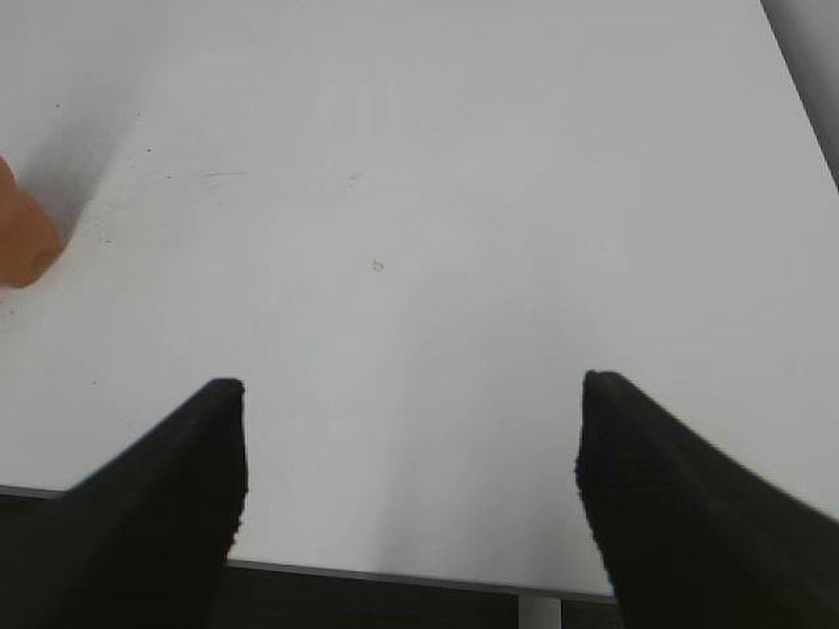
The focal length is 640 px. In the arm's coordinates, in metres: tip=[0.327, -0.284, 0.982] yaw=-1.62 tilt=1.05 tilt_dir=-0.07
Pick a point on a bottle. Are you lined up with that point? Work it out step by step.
Bottle: pixel (24, 237)
Spot straight below the gripper: (393, 619)
Gap right in the picture ≈ -0.224 m
Gap up in the picture ≈ 0.208 m
Picture right, in the arm's axes = (cos(yaw), sin(yaw)) = (cos(-1.62), sin(-1.62)) = (-0.049, -0.999)
Picture up, in the arm's axes = (-sin(yaw), cos(yaw)) = (0.999, -0.049)
Move = gap right × picture right + gap up × picture up = -0.224 × (-0.049, -0.999) + 0.208 × (0.999, -0.049) = (0.219, 0.214) m
Goal = tip + move = (0.327, -0.284) + (0.219, 0.214) = (0.546, -0.070) m
Distance to move = √(0.219² + 0.214²) = 0.306 m
Lined up (within 0.02 m)? 0.306 ≥ 0.02, so no
